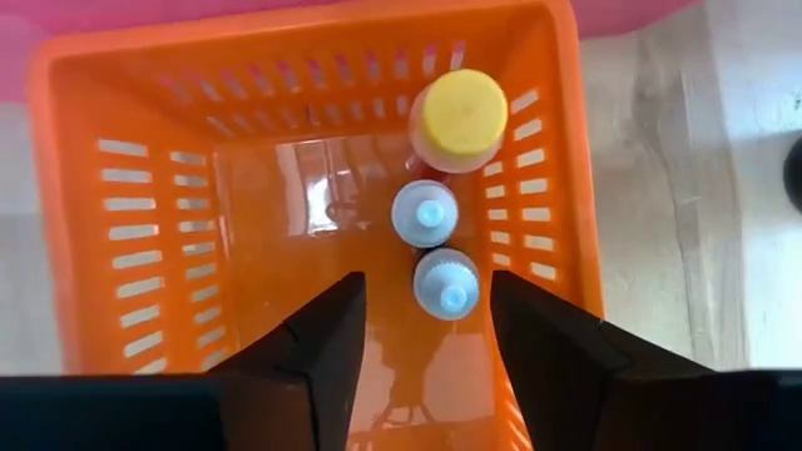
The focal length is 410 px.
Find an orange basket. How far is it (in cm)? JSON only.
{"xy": [152, 188], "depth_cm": 10.8}
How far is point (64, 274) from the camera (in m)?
0.084
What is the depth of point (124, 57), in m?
0.085
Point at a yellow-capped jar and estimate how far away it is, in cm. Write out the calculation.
Pixel: (463, 119)
Opposite edges: (458, 69), (458, 173)
Apparent size = 173 − 69 = 104 px
Physical size ≈ 2.0 cm
Distance from the camera = focal length × physical size / apparent size = 410 × 2.0 / 104 = 7.9 cm
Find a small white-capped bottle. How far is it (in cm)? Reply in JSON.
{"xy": [447, 282], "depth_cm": 9.6}
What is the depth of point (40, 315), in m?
0.141
